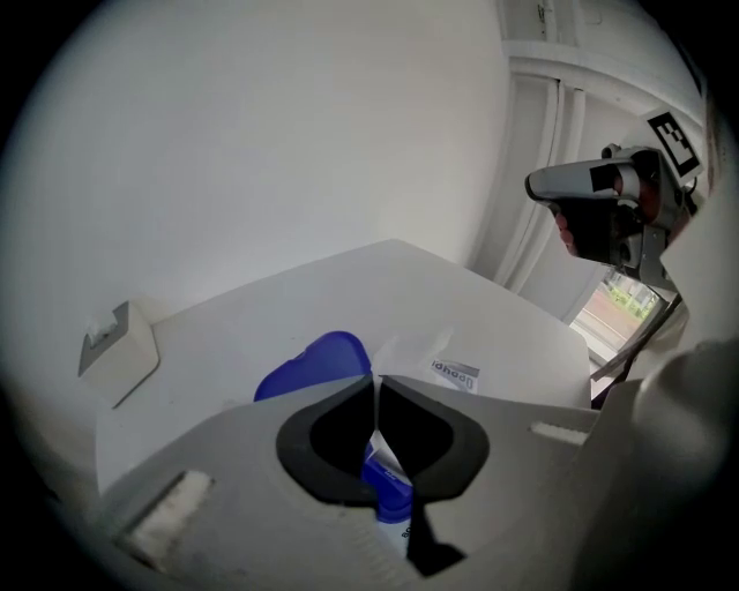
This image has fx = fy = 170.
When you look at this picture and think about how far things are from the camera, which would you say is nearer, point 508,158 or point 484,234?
point 508,158
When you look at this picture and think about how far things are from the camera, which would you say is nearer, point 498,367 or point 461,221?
point 498,367
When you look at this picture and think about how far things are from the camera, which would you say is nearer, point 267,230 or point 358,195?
point 267,230
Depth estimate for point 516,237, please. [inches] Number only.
43.1
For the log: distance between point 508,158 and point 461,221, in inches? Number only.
34.6
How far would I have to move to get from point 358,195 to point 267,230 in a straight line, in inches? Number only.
8.6
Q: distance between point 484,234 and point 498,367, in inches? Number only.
63.3
